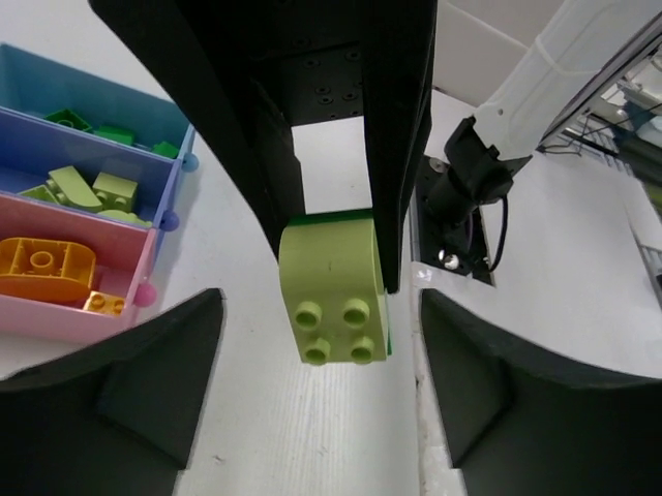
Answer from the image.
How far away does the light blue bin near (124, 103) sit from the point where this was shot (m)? 0.386m or so.
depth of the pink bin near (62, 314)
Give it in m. It's 0.265m away.
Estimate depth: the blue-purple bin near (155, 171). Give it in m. The blue-purple bin near (155, 171) sits about 0.355m away.
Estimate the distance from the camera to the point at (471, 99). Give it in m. Depth: 0.756m.
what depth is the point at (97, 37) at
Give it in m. I'd estimate 0.486m.
